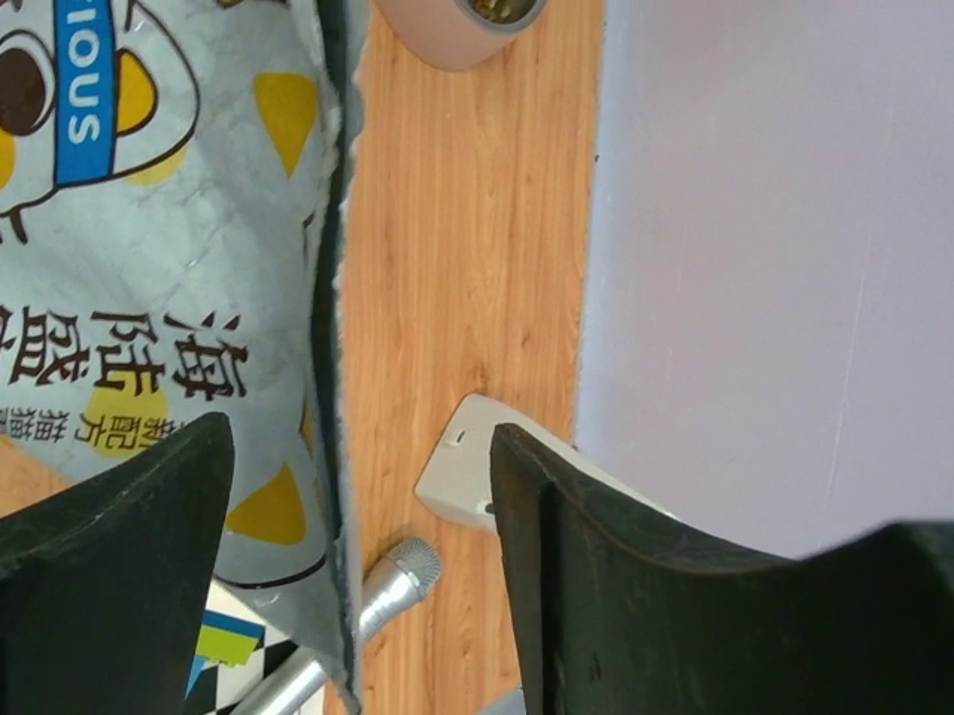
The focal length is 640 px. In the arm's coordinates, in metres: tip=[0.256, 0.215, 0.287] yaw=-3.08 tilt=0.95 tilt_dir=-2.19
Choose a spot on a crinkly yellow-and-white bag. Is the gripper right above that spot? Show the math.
Crinkly yellow-and-white bag: at (85, 142)
Going straight down, the gripper lands at: (304, 411)
Gap right in the image: about -0.036 m
Gap up in the image: about 0.069 m
Image right, in the arm's axes = (cos(yaw), sin(yaw)) = (cos(-3.08), sin(-3.08)) = (-0.998, -0.062)
Image up, in the arm's axes = (-sin(yaw), cos(yaw)) = (0.062, -0.998)
Move = gap right * image right + gap up * image up = -0.036 * (-0.998, -0.062) + 0.069 * (0.062, -0.998) = (0.040, -0.067) m
Goal = tip + move = (0.256, 0.215) + (0.040, -0.067) = (0.296, 0.148) m
Length of the move = sqrt(0.040^2 + (-0.067)^2) = 0.078 m
Lined up (within 0.02 m)? 0.078 >= 0.02, so no
